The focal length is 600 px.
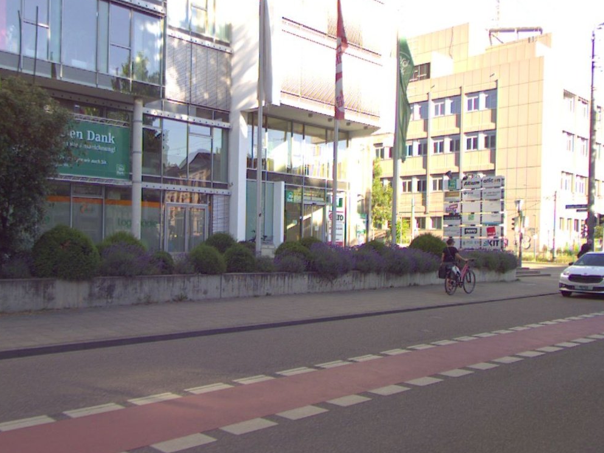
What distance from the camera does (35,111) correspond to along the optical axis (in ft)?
36.8

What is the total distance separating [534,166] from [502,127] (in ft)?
19.0

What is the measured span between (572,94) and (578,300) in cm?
6641

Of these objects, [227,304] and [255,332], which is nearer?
[255,332]

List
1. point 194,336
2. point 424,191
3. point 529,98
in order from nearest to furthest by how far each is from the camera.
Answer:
1. point 194,336
2. point 529,98
3. point 424,191

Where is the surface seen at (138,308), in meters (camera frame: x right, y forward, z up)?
(-3.35, 12.01, -1.62)

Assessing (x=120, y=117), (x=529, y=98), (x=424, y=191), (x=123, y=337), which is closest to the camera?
(x=123, y=337)

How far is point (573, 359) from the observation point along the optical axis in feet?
28.5

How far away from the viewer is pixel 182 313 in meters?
11.9

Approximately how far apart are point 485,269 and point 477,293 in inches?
213

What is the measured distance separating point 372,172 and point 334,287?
30136 millimetres

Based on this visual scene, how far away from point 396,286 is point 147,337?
1136cm

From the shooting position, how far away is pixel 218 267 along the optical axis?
47.1ft

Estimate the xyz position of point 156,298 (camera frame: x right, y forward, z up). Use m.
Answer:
(-3.23, 13.11, -1.54)

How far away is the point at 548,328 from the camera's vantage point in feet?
38.9

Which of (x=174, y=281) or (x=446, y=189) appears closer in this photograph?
(x=174, y=281)

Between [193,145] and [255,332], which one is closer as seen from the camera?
[255,332]

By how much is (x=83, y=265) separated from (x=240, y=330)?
3.50m

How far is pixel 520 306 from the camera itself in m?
16.0

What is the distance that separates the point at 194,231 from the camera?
86.2 feet

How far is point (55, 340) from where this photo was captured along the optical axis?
8456mm

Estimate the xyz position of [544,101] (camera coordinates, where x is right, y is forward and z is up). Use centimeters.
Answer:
(2633, 7141, 1322)

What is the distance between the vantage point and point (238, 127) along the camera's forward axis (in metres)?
27.3
